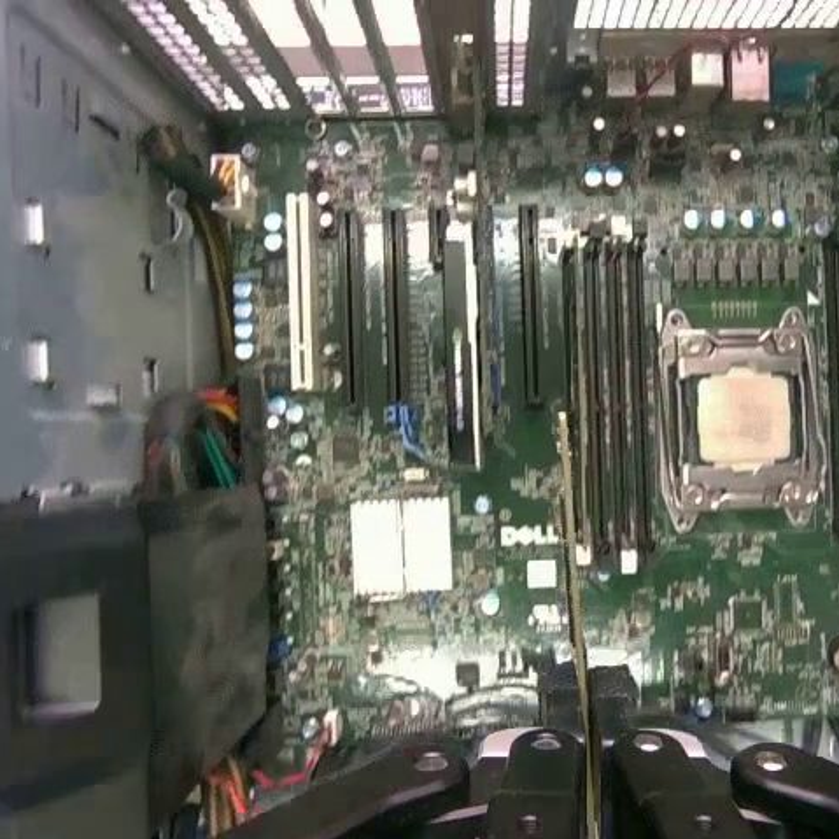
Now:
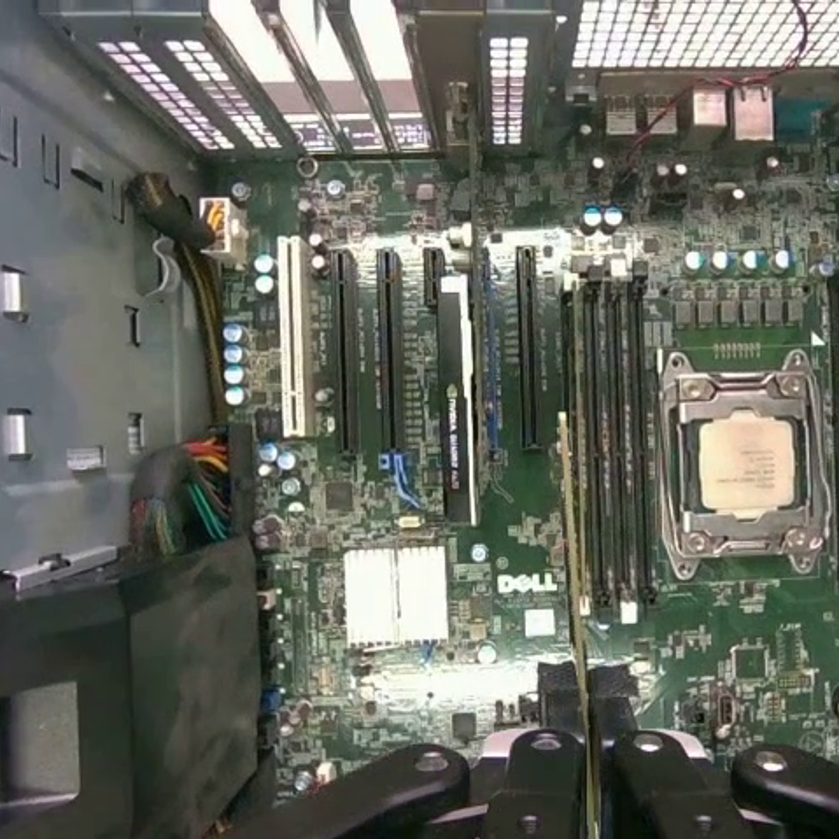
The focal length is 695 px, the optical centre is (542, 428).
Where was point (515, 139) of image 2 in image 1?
[518, 101]
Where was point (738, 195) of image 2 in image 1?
[735, 156]
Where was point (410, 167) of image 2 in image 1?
[416, 129]
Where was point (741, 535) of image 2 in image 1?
[739, 487]
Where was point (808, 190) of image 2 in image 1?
[803, 152]
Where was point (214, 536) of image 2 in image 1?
[225, 484]
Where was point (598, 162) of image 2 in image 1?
[598, 123]
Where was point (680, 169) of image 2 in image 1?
[679, 130]
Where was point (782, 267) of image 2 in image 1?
[778, 227]
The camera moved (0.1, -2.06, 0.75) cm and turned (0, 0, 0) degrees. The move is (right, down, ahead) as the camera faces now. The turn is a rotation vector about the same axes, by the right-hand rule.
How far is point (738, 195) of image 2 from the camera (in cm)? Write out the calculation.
In image 1: (735, 156)
Lens distortion: small
With the camera's turn undone = (735, 156) rotated by (0, 0, 0) degrees = (735, 156)
Shift in y = 156 - 195 = -39 px
Pixels from centre = 156 - 428 = -272 px
Depth = (focal length * move down - pixels from centre * move ahead) / shift = (695 * (-2.06) - (-272) * 0.75) / (-39) = (-1431.7 - (-204)) / (-39) = -1227.7 / (-39) = 31.5 cm
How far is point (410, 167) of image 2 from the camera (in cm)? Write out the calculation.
In image 1: (416, 129)
Lens distortion: small
With the camera's turn undone = (416, 129) rotated by (0, 0, 0) degrees = (416, 129)
Shift in y = 129 - 167 = -38 px
Pixels from centre = 129 - 428 = -299 px
Depth = (focal length * move down - pixels from centre * move ahead) / shift = (695 * (-2.06) - (-299) * 0.75) / (-38) = (-1431.7 - (-224.25)) / (-38) = -1207.45 / (-38) = 31.8 cm
